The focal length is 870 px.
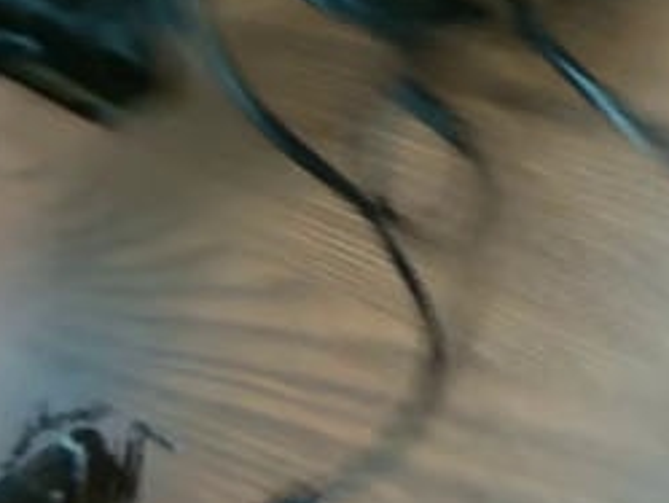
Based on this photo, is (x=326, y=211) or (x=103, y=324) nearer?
(x=326, y=211)

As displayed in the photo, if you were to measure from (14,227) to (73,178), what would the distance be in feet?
0.160

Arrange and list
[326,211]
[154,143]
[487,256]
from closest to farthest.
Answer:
[487,256] → [326,211] → [154,143]

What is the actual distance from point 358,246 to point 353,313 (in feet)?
0.080

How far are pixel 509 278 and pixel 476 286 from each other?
0.013m

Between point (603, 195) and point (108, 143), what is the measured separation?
24.2cm

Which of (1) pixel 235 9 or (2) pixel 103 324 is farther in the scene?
(2) pixel 103 324

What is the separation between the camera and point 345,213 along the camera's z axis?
0.329m

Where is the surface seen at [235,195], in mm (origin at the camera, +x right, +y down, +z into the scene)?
(-39, -24, 364)

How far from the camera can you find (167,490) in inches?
14.91

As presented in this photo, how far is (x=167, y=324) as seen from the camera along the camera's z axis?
0.385 metres

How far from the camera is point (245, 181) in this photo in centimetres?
36.2

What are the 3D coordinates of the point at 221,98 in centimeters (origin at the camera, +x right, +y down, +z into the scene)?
(-4.7, -6.5, 37.2)

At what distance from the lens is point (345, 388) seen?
32.5 cm

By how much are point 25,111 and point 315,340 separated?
220 millimetres

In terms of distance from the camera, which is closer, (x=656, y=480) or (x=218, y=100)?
(x=656, y=480)

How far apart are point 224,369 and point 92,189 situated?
117 millimetres

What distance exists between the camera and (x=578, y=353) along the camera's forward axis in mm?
270

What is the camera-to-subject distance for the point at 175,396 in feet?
1.243

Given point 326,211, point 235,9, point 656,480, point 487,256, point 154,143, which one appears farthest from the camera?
point 154,143

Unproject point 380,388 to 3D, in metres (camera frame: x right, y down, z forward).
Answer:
(0.017, 0.048, 0.316)

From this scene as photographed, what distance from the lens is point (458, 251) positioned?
29.8 cm

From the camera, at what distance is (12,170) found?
461 millimetres
